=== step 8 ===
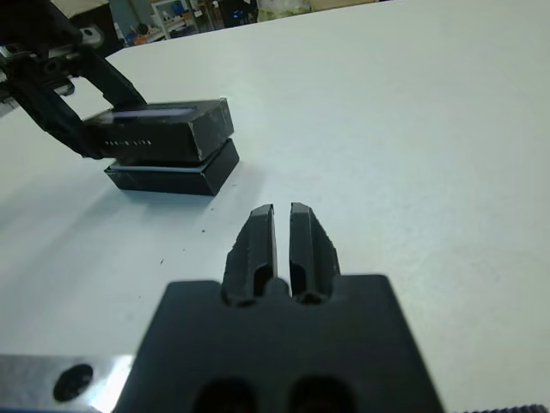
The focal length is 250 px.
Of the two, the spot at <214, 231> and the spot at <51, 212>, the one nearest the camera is the spot at <214, 231>.
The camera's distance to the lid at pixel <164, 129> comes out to 17 cm.
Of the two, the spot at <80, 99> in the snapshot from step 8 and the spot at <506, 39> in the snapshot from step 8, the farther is the spot at <80, 99> in the snapshot from step 8.
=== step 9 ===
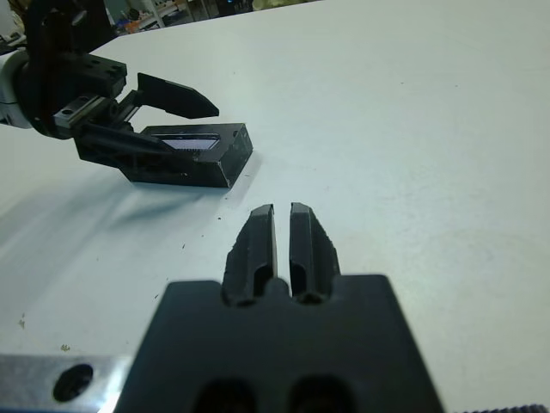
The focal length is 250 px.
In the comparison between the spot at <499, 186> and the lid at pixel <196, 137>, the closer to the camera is the spot at <499, 186>.
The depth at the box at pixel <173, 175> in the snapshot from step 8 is 20 cm.
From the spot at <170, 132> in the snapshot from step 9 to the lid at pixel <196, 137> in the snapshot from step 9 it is 3 cm.
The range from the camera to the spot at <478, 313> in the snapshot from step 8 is 11 cm.
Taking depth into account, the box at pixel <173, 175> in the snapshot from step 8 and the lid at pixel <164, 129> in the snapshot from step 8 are 4 cm apart.
